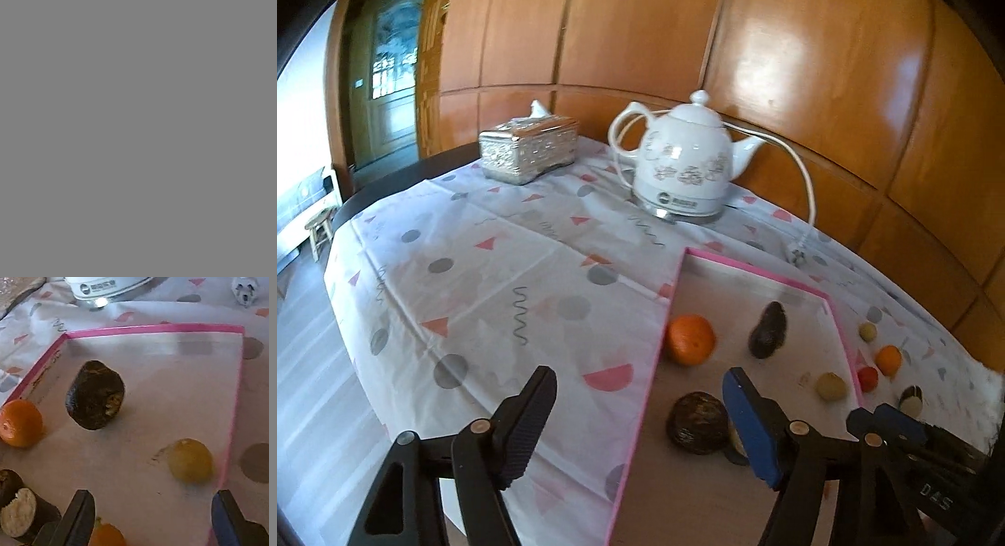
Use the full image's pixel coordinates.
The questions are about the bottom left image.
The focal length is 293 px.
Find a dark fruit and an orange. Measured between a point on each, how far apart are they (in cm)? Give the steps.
Dark fruit: at (94, 396), depth ≈ 19.5 cm
Orange: at (18, 422), depth ≈ 20.7 cm
Offset across the image ≈ 6.5 cm
Depth offset = 20.7 - 19.5 = 1.2 cm
Straight-line distance = sqrt(offset across the image^2 + depth offset^2) = sqrt(6.5^2 + 1.2^2) = 6.6 cm
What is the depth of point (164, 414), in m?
0.218
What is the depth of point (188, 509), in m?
0.163
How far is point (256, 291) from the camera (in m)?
0.301
